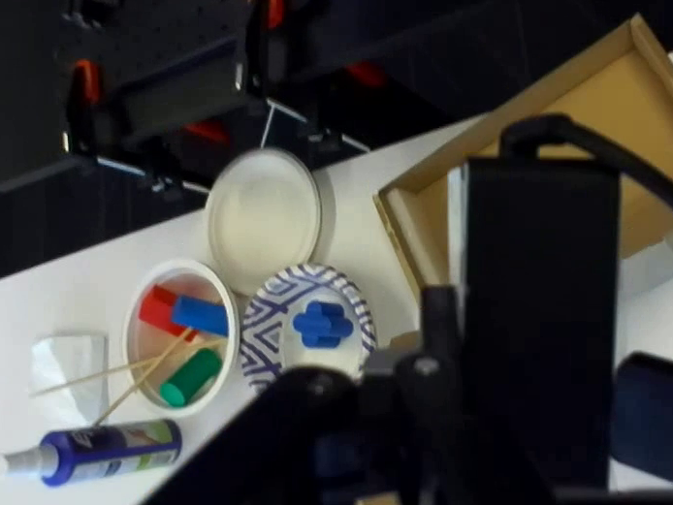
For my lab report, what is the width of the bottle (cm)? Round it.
5

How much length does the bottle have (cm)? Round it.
18

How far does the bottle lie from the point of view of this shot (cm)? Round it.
67

